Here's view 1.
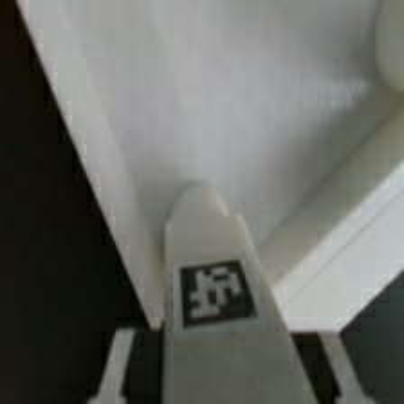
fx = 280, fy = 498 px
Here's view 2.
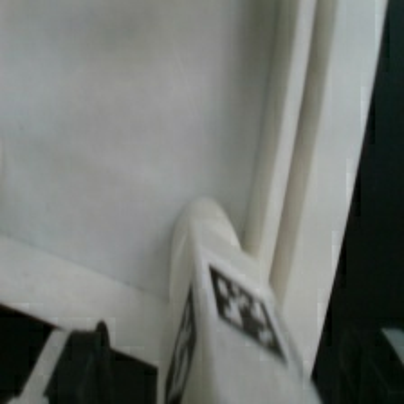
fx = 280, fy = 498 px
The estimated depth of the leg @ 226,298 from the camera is 83 mm.
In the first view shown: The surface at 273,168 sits 140 mm from the camera.
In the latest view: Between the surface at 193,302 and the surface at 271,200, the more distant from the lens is the surface at 271,200.
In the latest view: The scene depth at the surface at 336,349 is 167 mm.
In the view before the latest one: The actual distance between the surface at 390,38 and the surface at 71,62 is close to 135 mm.
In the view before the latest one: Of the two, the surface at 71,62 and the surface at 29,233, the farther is the surface at 29,233.
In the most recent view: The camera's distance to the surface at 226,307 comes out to 80 mm.
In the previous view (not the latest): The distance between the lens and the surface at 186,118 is 132 mm.
